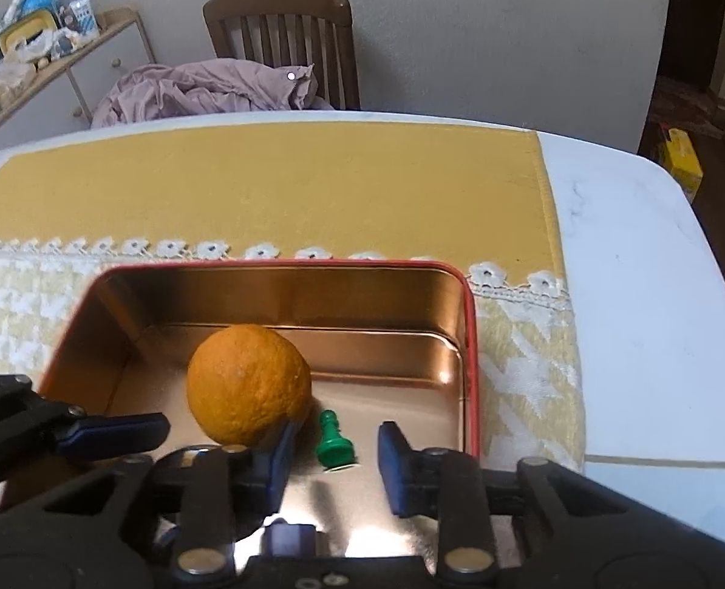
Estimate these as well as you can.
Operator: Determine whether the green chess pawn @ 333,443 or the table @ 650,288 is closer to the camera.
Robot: The green chess pawn.
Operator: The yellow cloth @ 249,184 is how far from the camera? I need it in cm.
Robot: Approximately 33.4 cm.
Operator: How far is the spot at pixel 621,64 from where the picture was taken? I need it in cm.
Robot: Approximately 83.3 cm.
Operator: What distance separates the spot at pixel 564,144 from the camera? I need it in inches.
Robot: Approximately 13.4 in.
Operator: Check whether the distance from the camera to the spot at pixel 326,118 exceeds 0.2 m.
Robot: Yes.
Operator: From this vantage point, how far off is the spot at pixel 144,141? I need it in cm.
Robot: Approximately 41.3 cm.
